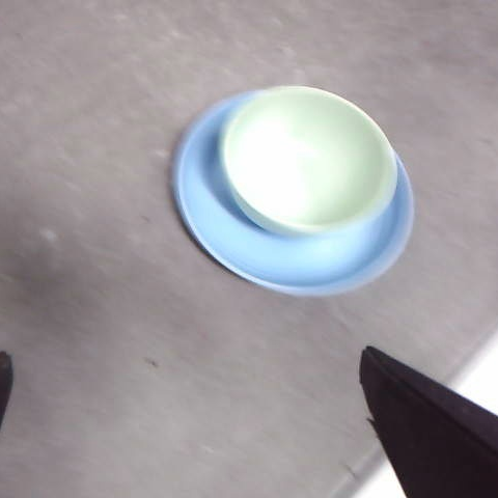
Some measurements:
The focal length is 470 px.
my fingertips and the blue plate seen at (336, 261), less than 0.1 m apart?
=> No.
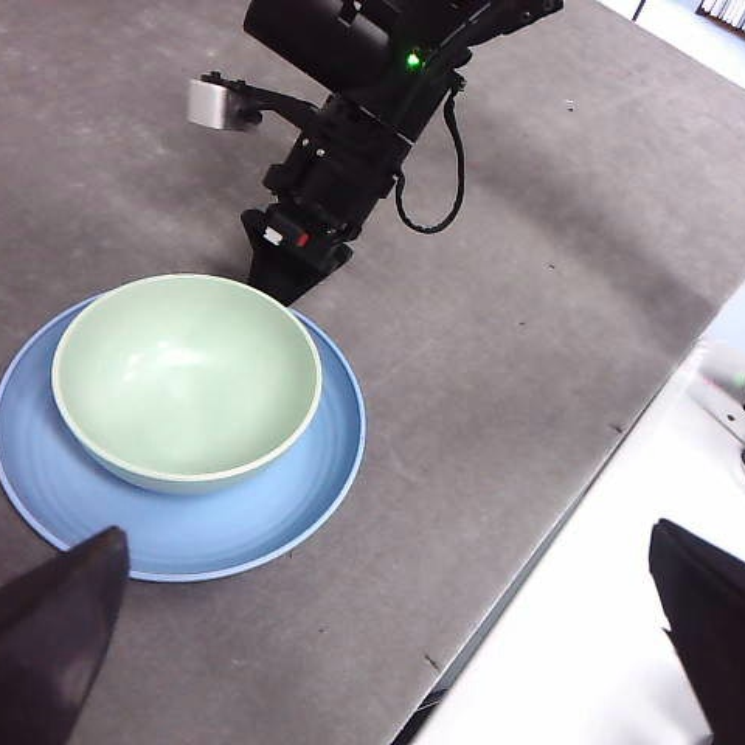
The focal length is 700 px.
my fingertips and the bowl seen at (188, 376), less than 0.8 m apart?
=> Yes.
